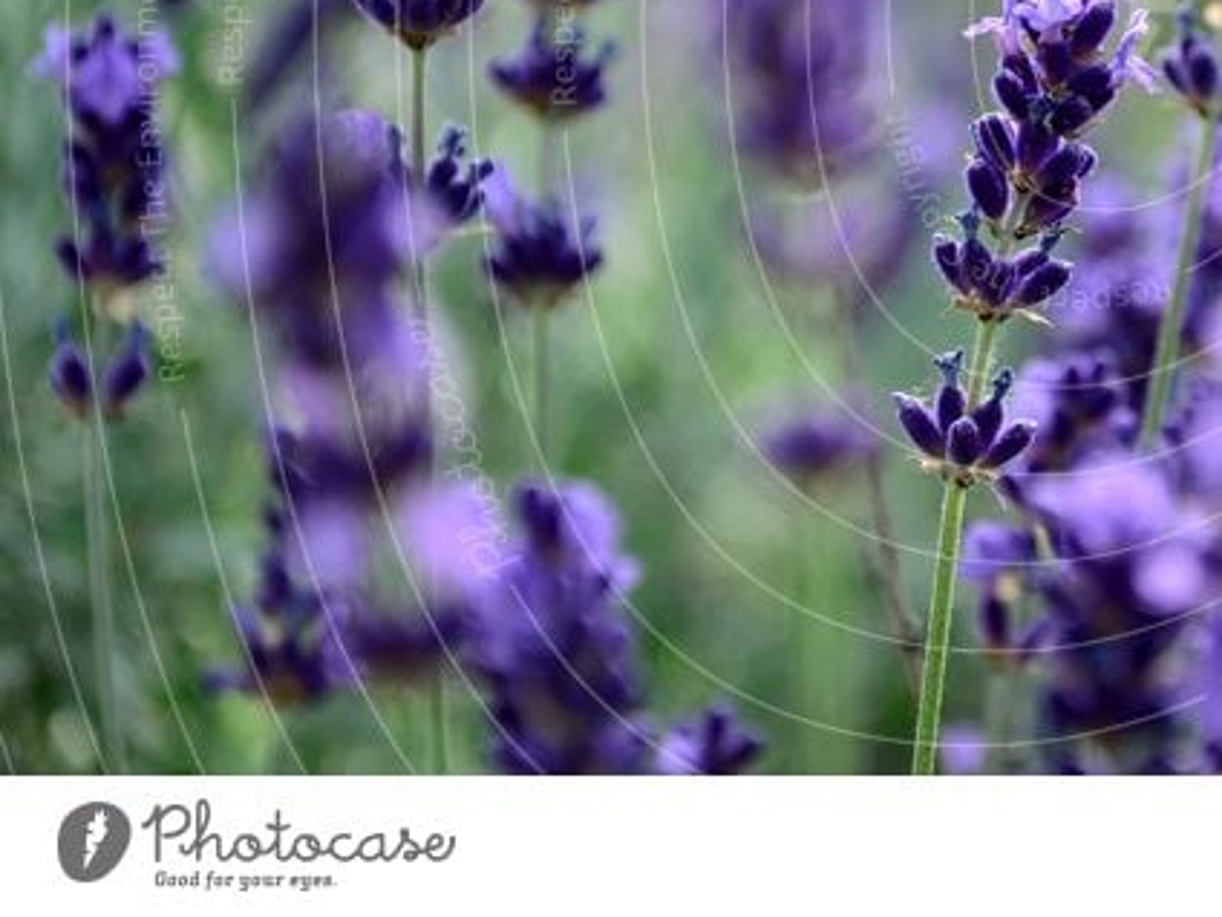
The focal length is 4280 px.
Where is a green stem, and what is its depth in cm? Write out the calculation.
Position in the image: (427, 347)
Endpoints: (416, 47), (439, 774)
Size in the image = √((439 - 416)² + (774 - 47)²) = 727 px
Real size ≈ 5.8 cm
Depth = focal length × real size / size in the image = 4280 × 5.8 / 727 = 34.1 cm
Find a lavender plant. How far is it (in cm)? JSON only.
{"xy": [1013, 246], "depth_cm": 30.6}
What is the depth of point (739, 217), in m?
0.38
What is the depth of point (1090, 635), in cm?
32.8
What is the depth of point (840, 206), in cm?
37.1
